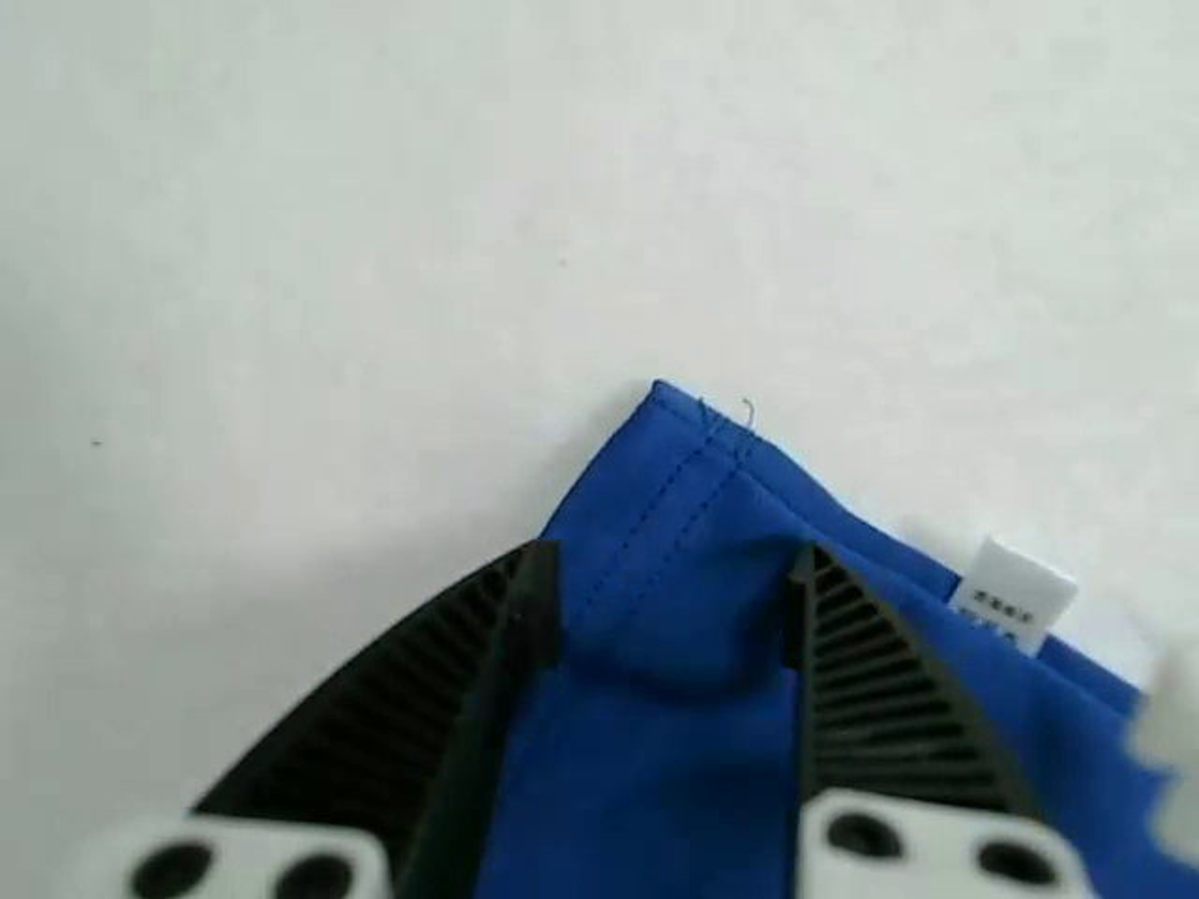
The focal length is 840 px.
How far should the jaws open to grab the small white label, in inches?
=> 0.6 in
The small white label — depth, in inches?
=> 5.4 in
